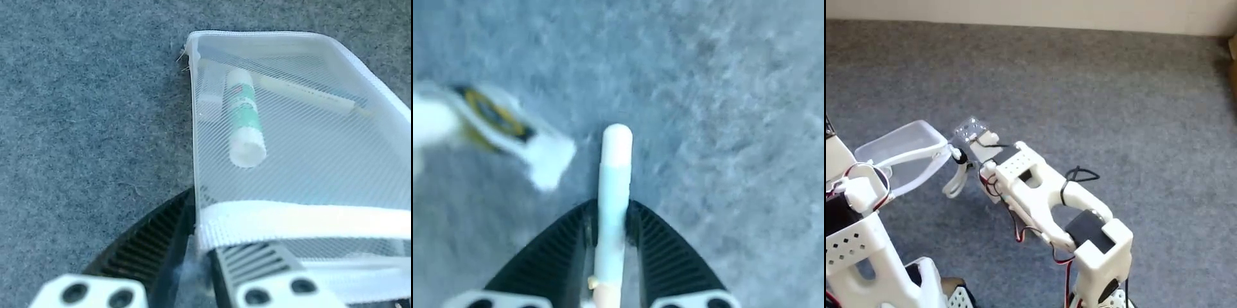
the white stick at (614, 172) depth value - 10.3cm
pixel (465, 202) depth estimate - 11.5cm
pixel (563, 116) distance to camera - 10.6cm
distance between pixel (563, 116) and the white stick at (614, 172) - 2.8cm
